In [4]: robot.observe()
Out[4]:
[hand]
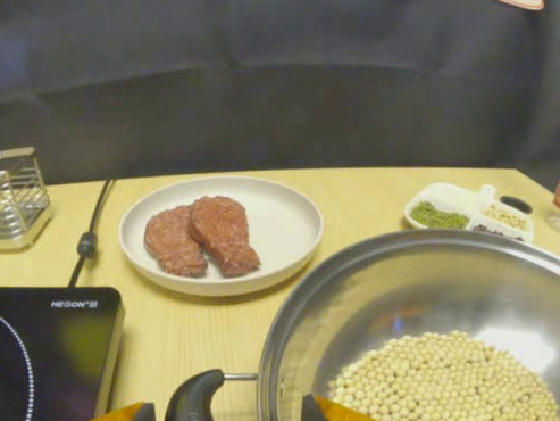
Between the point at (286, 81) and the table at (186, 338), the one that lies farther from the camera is the point at (286, 81).
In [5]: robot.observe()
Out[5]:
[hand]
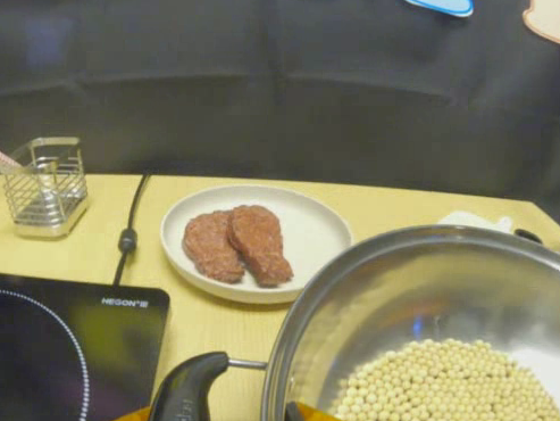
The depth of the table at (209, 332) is 291 mm.
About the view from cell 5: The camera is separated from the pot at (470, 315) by 241 mm.
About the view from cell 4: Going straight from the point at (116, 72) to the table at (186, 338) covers 453 mm.
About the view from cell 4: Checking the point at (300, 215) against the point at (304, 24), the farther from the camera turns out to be the point at (304, 24).
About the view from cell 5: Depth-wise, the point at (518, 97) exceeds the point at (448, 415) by 374 mm.
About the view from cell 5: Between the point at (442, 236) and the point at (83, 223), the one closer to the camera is the point at (442, 236).
